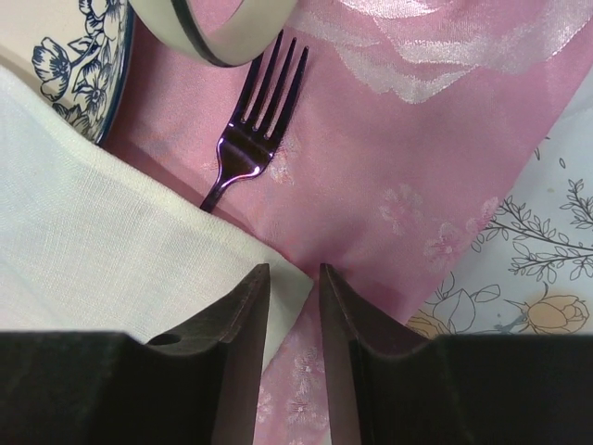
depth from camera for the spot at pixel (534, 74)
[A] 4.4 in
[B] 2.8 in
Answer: A
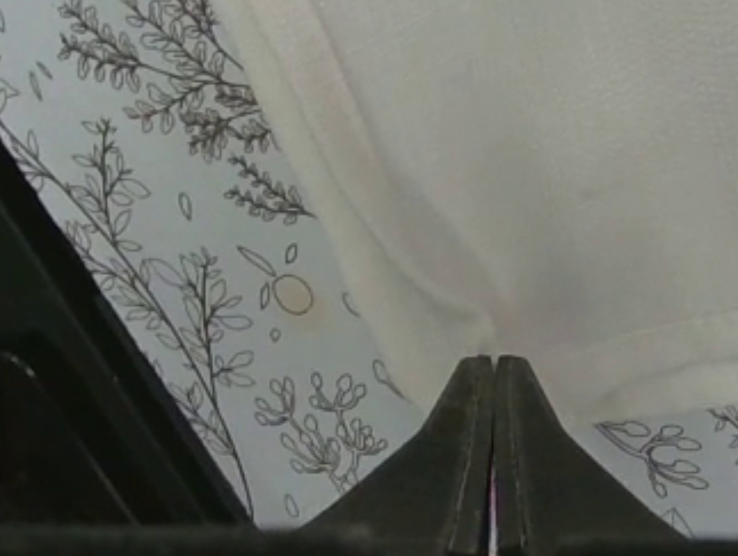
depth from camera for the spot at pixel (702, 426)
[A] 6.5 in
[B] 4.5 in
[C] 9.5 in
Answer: A
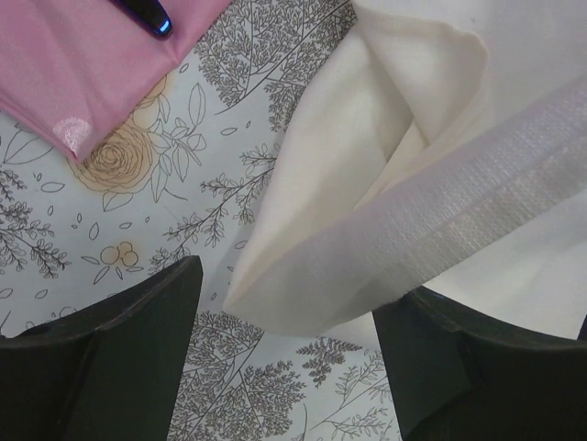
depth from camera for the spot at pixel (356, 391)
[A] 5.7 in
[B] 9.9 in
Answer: B
